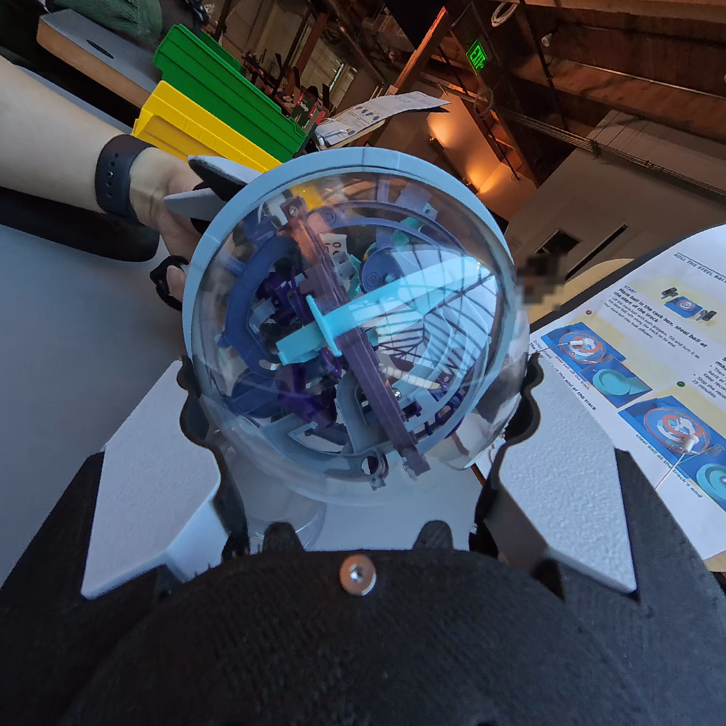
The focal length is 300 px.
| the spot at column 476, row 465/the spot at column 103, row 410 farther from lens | The spot at column 476, row 465. |
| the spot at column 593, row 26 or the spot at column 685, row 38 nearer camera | The spot at column 685, row 38. |
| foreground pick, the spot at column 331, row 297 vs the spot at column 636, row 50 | The spot at column 331, row 297. |
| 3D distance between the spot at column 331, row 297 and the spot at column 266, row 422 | 55 millimetres. |
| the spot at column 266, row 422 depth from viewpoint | 119 millimetres. |
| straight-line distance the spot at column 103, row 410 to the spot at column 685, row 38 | 5060 millimetres. |
